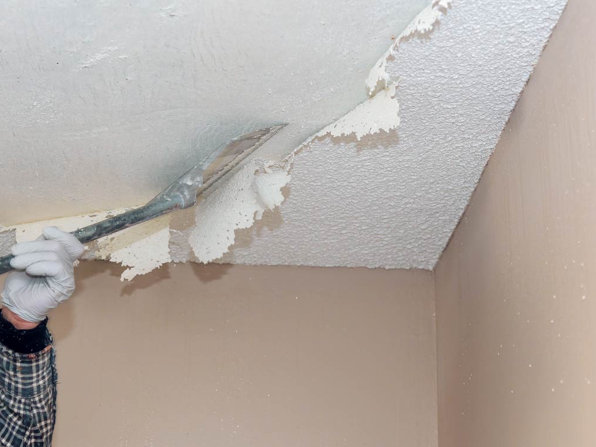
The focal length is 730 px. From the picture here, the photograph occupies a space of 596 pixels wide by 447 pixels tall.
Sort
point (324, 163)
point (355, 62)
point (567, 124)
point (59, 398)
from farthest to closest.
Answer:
point (59, 398)
point (324, 163)
point (355, 62)
point (567, 124)

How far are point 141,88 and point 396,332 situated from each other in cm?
116

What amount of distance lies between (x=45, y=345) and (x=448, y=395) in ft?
3.48

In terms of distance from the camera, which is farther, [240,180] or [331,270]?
[331,270]

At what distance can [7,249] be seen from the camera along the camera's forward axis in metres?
2.16

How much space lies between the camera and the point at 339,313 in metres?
2.22

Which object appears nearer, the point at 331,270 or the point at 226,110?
the point at 226,110

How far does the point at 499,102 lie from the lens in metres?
1.45

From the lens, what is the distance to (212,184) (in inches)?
67.5

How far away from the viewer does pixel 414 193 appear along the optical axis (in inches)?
71.9

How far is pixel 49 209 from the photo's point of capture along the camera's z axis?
1945mm

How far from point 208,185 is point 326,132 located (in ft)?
1.01

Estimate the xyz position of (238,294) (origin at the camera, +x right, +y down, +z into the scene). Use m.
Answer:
(-0.18, 0.22, 2.22)

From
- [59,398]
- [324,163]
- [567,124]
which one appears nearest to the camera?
[567,124]

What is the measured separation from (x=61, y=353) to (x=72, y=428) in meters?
0.22

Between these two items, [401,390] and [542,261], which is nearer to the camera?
[542,261]

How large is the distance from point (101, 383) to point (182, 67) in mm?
1114

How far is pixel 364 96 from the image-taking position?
149cm

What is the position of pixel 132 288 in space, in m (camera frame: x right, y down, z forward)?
(-0.50, 0.20, 2.19)

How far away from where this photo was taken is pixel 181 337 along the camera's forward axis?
216 centimetres

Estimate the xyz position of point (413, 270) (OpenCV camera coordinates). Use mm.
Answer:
(358, 146, 2280)

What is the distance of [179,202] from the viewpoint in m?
1.65

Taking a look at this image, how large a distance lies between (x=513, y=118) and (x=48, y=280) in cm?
104
